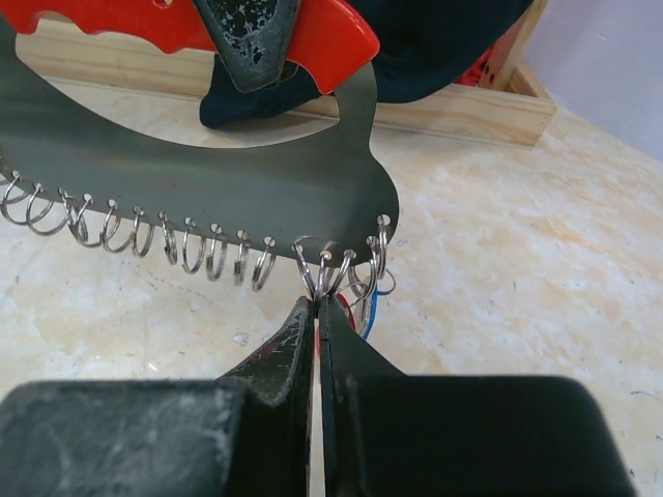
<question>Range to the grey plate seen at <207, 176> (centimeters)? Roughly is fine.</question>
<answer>13</answer>
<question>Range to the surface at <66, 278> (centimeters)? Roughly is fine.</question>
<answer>25</answer>
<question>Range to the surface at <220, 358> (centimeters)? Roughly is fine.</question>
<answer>23</answer>
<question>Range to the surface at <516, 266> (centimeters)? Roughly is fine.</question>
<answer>32</answer>
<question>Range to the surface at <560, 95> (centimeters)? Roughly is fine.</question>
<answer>55</answer>
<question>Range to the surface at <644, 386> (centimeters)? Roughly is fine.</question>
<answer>26</answer>
